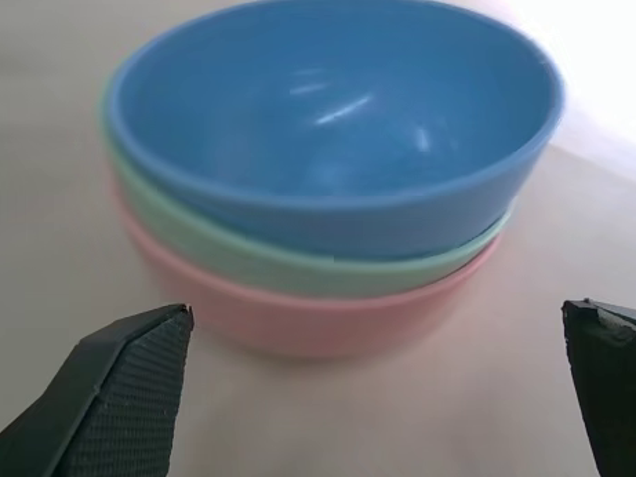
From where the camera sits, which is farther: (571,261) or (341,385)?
(571,261)

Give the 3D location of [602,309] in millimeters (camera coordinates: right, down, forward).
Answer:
(47, 12, 88)

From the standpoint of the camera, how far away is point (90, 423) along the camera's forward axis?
0.062 meters

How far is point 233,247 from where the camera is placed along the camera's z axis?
5.60 inches

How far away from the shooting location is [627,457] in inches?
2.99

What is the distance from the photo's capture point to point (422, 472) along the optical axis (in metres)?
0.156

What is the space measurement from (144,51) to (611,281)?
0.208m

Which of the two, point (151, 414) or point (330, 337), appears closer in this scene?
point (151, 414)

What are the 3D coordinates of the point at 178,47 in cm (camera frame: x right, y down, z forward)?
(-5.0, -6.9, 20.0)

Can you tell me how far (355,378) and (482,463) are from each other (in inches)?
1.88

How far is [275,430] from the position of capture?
16.3 centimetres

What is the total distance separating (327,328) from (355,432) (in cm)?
3.4

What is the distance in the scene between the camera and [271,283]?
14.8cm

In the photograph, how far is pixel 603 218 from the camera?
0.270m

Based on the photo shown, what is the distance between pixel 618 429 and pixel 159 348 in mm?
71

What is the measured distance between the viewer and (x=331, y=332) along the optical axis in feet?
0.537

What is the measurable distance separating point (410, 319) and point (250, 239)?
64 millimetres

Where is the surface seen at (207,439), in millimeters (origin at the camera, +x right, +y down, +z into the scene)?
(-32, 59, 157)

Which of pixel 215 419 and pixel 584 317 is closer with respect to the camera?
pixel 584 317

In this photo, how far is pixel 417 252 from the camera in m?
0.152

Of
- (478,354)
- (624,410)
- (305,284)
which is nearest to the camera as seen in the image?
(624,410)

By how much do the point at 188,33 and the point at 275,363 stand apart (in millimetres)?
123

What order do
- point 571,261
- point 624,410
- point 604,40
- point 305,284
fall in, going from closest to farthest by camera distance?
point 624,410 < point 305,284 < point 571,261 < point 604,40
